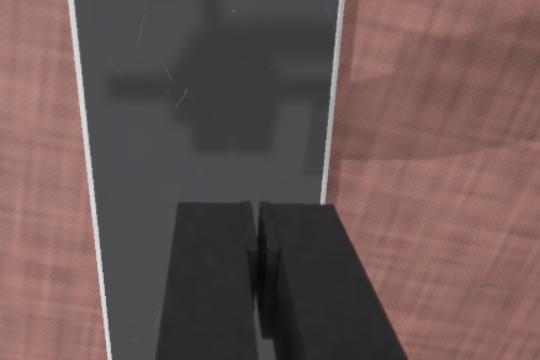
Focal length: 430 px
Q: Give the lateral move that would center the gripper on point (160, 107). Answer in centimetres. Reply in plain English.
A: From here, 2.4 centimetres to the left.
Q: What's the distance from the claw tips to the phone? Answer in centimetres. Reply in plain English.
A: Something like 4.7 centimetres.
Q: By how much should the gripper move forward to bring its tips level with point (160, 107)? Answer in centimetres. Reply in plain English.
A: I'd say 3.9 centimetres.
